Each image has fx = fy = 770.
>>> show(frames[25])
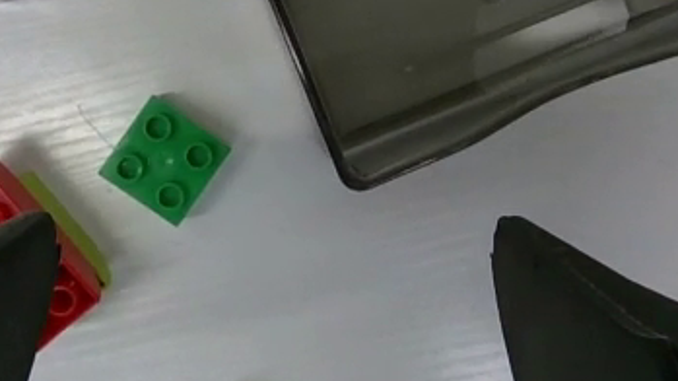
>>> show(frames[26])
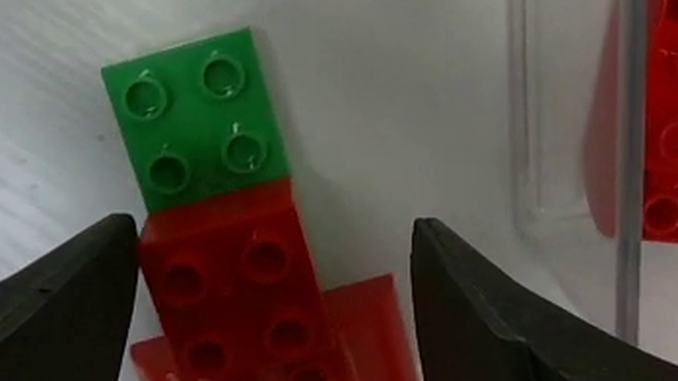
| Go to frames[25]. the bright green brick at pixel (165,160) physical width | 31 mm. |
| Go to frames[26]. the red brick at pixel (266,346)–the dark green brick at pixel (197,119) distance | 47 mm. |
